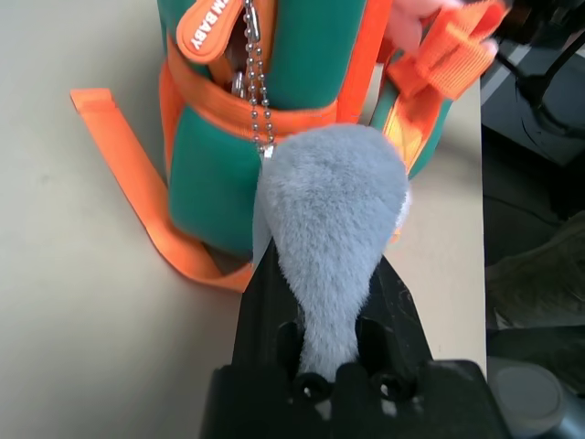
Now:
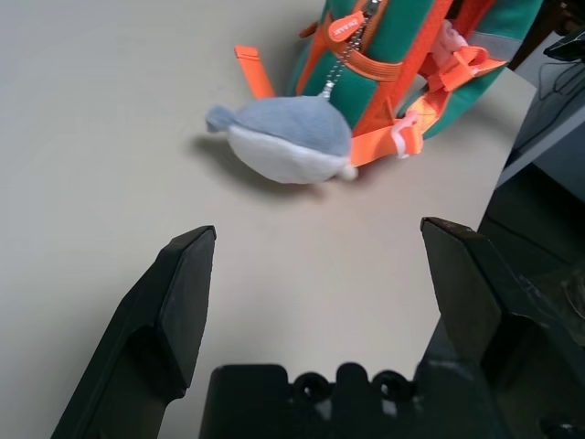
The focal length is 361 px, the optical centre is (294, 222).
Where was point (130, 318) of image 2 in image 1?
on the gripper
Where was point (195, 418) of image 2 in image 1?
out of view
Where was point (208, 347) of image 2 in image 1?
out of view
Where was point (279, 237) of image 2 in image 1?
out of view
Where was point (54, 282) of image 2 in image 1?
out of view
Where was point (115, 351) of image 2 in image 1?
on the gripper
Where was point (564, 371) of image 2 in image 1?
on the gripper
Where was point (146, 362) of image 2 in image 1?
on the gripper
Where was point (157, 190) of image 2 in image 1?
out of view
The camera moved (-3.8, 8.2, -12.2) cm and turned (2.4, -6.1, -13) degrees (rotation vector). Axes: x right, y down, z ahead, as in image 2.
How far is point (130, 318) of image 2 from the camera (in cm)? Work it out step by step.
In image 1: it moves with the camera, so can't triangulate
Estimated depth ≈ 7.8 cm
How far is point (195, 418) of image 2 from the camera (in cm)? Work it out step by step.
In image 1: out of view, so can't triangulate
Estimated depth ≈ 18.0 cm
